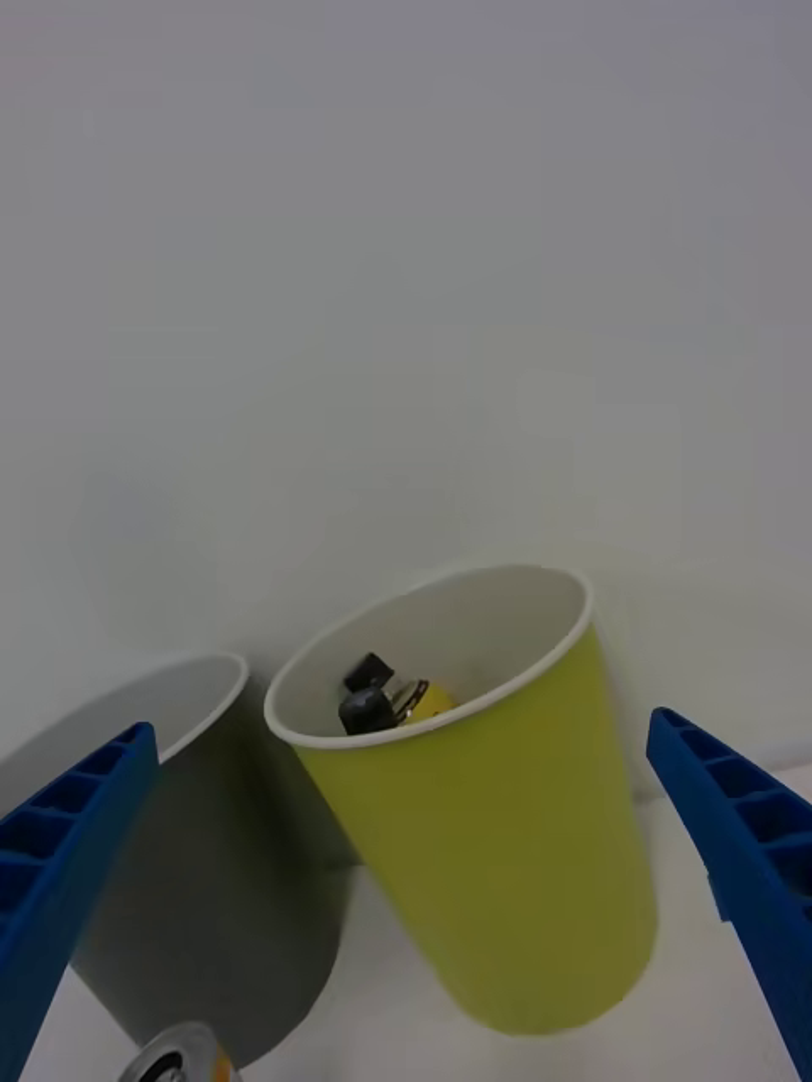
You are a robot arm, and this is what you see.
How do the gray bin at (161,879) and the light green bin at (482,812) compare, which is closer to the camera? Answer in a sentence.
Of the two, the gray bin at (161,879) and the light green bin at (482,812), the one nearest the camera is the light green bin.
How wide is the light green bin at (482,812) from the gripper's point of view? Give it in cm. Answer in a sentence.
The physical width of the light green bin at (482,812) comes out to 16.4 cm.
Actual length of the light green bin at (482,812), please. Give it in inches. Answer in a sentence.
Taking its longest dimension, the light green bin at (482,812) measures about 11.2 in.
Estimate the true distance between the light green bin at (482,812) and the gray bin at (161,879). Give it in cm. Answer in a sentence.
From the light green bin at (482,812) to the gray bin at (161,879) it is 20.1 cm.
